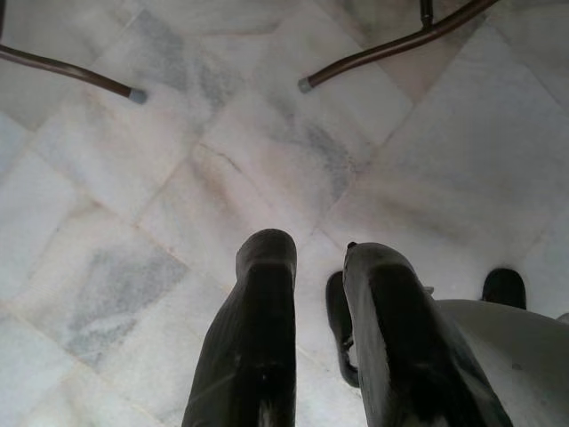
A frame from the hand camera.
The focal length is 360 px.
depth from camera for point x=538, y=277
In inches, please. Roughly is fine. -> 25 in
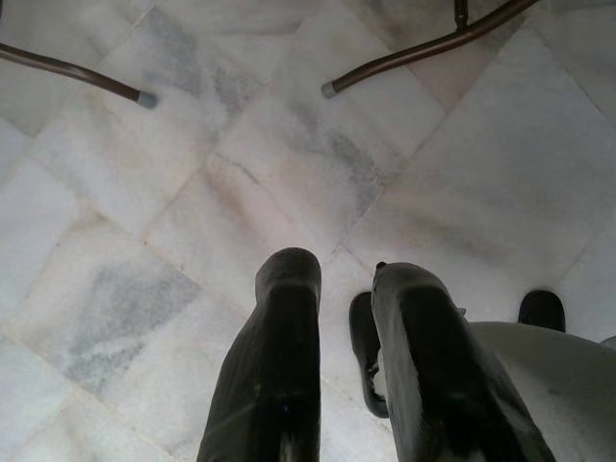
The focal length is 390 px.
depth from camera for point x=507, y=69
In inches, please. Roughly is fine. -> 27 in
